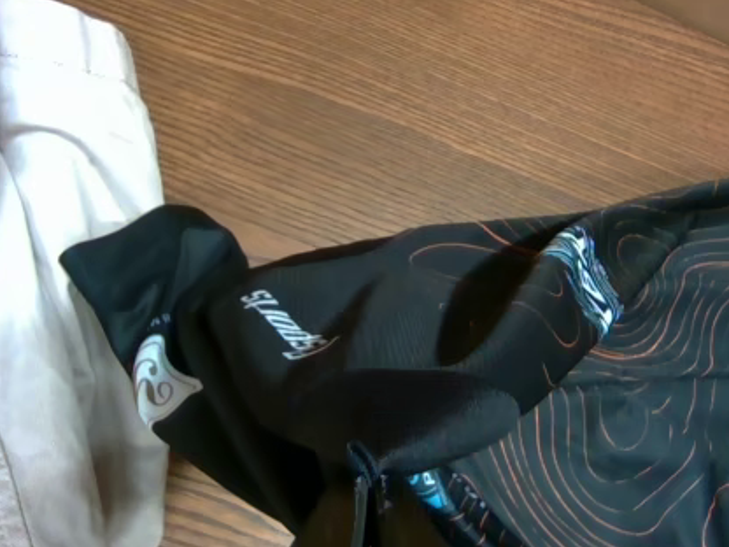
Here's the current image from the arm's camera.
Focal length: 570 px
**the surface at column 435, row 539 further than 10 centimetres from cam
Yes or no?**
no

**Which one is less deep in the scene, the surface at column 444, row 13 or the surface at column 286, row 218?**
the surface at column 286, row 218

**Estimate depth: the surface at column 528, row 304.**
26.9 centimetres

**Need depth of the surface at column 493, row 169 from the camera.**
34.3 centimetres

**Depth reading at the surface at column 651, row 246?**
32.4 centimetres

